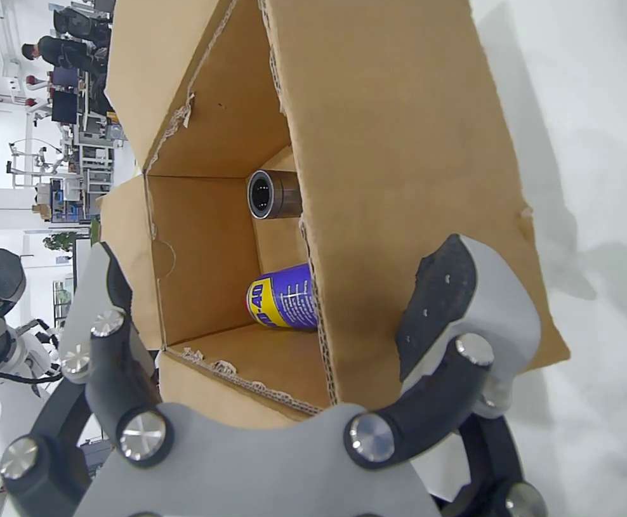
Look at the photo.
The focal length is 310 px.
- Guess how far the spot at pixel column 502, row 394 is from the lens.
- 0.079 meters.
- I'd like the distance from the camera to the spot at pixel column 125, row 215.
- 0.410 meters.
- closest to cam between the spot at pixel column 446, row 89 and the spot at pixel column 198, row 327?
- The spot at pixel column 446, row 89.
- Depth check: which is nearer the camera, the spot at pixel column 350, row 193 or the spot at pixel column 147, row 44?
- The spot at pixel column 350, row 193.
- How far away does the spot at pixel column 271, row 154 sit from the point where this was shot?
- 0.406 meters.
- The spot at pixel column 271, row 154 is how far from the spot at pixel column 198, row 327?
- 0.266 meters.
